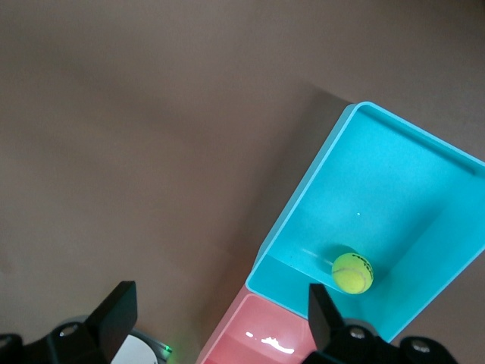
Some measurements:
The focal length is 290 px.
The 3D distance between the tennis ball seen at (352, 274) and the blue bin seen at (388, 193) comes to 141 mm.
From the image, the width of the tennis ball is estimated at 64 mm.
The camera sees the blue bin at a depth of 463 mm.
